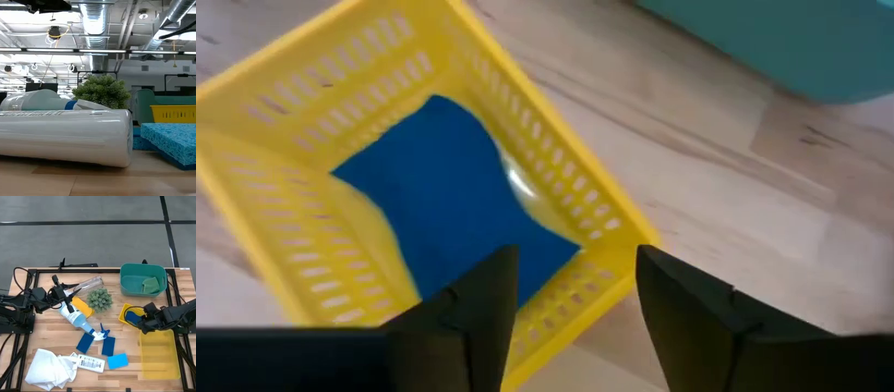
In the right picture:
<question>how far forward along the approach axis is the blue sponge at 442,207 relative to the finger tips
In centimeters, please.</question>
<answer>Around 6.4cm forward.</answer>
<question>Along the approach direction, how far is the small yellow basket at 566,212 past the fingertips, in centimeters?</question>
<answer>6.1cm from the fingertips.</answer>
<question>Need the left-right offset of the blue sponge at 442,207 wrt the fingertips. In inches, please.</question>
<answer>2.4in to the left, approximately.</answer>
